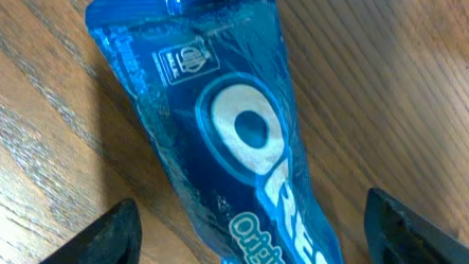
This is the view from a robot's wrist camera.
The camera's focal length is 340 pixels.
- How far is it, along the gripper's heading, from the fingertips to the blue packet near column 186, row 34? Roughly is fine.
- That'd be 0.02 m.
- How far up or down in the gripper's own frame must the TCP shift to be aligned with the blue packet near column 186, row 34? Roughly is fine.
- The gripper should go 0.05 m up.
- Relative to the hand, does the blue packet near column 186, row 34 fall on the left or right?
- Should be left.
